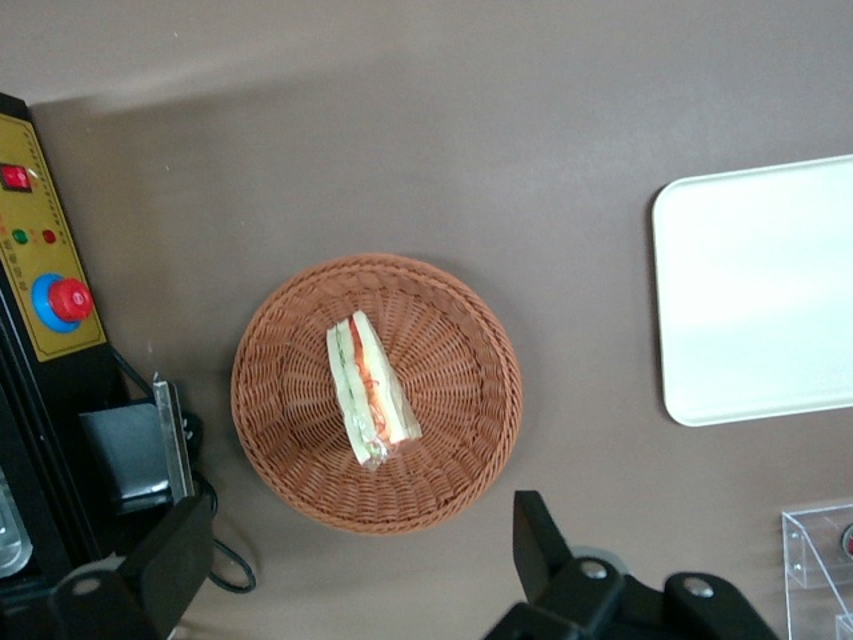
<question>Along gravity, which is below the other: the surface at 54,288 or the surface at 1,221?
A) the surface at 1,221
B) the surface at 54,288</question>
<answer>B</answer>
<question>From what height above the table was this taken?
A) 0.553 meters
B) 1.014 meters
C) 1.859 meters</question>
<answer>A</answer>
